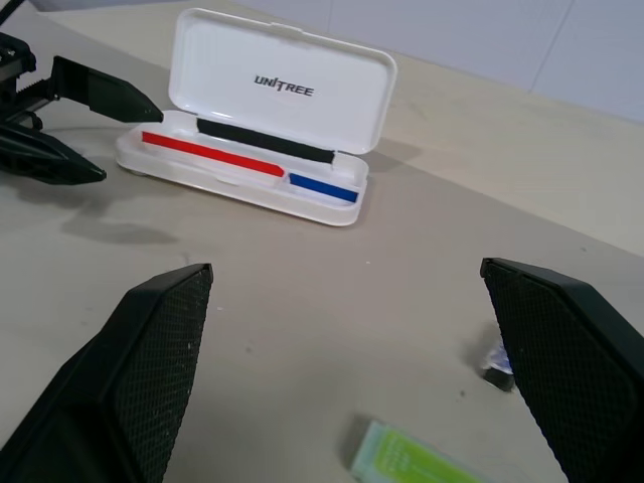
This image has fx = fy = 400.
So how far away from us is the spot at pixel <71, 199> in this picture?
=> 0.265 m, roughly.
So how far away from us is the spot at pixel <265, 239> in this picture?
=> 0.267 m, roughly.
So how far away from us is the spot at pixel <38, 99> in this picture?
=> 0.266 m, roughly.
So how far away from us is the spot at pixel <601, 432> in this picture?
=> 0.061 m, roughly.
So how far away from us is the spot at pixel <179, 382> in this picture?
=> 0.078 m, roughly.
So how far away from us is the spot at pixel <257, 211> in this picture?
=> 0.288 m, roughly.
